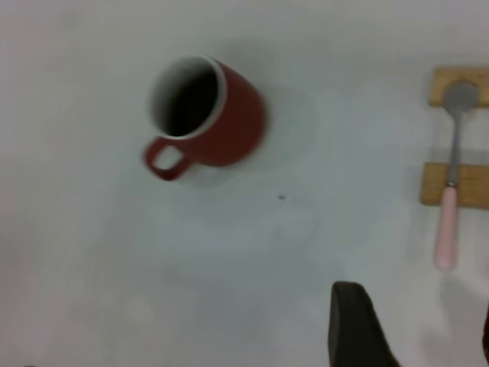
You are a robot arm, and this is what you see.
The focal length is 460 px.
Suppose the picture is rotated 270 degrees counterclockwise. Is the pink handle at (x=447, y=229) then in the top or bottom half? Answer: Bottom.
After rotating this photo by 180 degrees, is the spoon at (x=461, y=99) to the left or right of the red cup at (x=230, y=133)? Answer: Left.
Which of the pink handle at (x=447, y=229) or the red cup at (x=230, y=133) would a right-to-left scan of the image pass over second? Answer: The red cup.
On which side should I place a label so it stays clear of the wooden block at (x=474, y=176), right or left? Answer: Left.
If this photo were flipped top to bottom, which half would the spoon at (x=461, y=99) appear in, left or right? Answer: Right.
